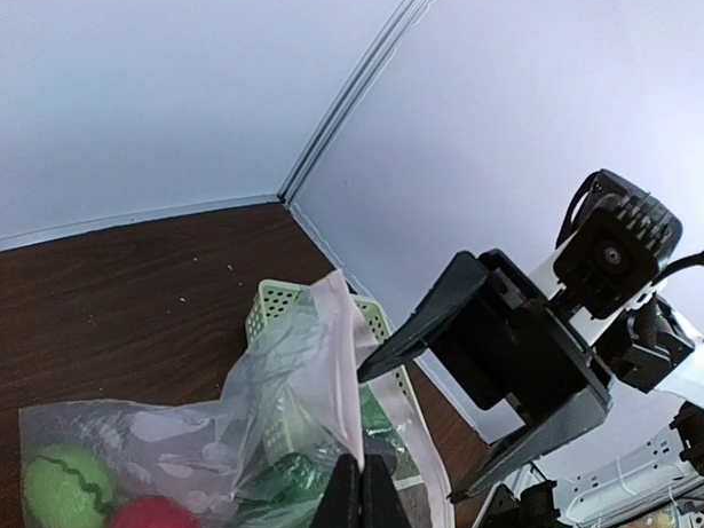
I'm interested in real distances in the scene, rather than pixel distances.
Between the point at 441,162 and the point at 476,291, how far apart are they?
0.52m

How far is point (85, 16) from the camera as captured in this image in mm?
286

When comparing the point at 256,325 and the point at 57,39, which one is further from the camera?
the point at 256,325

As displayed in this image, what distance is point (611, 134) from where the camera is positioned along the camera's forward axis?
1.573 feet

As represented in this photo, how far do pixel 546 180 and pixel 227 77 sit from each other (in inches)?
20.40

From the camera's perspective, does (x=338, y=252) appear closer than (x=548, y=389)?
No

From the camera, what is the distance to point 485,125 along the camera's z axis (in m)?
0.59

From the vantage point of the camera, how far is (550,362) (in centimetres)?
16.4

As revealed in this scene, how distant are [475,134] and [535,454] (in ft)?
1.89

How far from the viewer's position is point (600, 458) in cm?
57.7

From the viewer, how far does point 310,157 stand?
0.79 metres

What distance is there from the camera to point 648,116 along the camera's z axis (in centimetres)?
43.9

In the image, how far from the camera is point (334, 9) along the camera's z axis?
526 mm

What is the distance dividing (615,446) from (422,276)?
51.3 cm

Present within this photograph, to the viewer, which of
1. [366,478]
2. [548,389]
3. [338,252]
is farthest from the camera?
[338,252]

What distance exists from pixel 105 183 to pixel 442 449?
26.58 inches

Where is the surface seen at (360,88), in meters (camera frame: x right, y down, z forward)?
(0.015, -0.341, 0.698)

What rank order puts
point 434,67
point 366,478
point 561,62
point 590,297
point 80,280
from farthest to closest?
1. point 434,67
2. point 561,62
3. point 80,280
4. point 590,297
5. point 366,478

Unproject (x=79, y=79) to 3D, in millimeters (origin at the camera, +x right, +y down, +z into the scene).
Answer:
(-319, -217, 338)

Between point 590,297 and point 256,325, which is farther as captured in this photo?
point 256,325

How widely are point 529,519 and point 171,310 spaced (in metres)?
0.59

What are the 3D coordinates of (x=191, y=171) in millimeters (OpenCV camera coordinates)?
(-271, -157, 602)

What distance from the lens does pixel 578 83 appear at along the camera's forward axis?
48.9 cm
